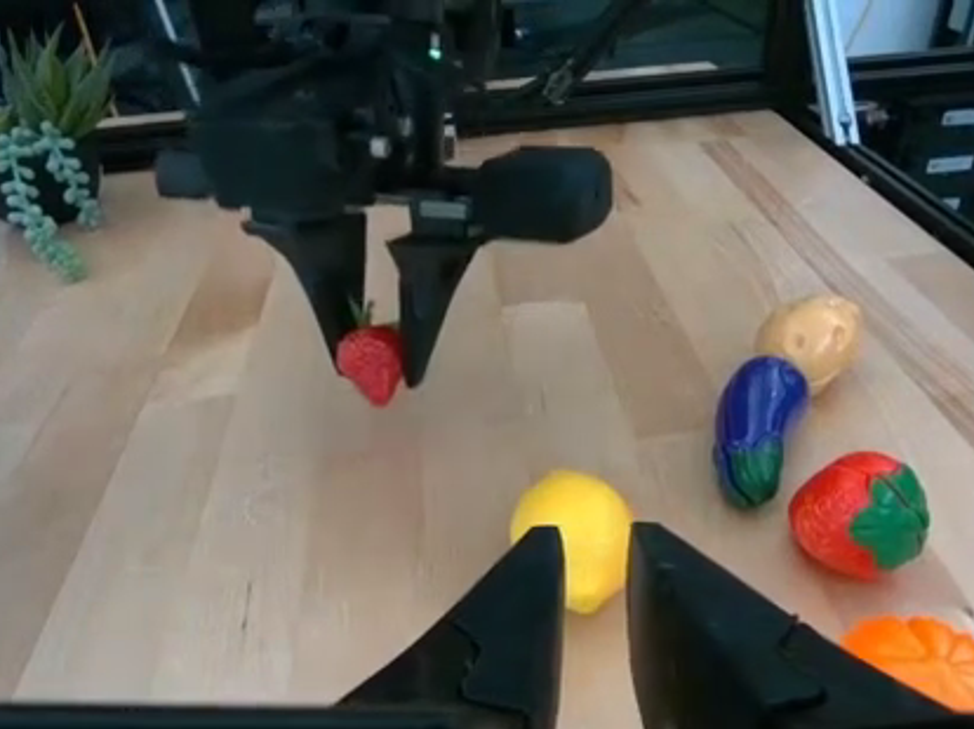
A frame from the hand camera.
In the direction the gripper is pointing, how far off is the red strawberry seen at (370, 365) (centimeters)?

21.7 centimetres

What is the current distance between the fingertips and the lemon seen at (570, 502) (centimeters)?

14.7 centimetres

Looking at the image, how far left or right of the fingertips is the red strawberry seen at (370, 365) (centimeters)?

7.7 centimetres left

